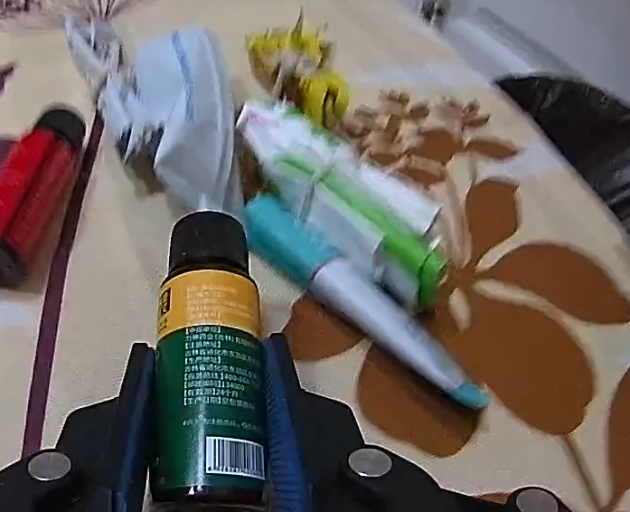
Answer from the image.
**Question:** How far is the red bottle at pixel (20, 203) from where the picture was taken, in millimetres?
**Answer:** 147mm

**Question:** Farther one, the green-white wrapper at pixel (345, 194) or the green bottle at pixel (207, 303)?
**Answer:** The green-white wrapper

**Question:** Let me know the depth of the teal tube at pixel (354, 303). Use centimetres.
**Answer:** 15.2cm

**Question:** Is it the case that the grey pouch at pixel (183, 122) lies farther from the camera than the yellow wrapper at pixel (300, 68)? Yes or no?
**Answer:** No

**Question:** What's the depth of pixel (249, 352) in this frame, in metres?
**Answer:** 0.112m

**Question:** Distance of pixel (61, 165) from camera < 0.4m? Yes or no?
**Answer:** Yes

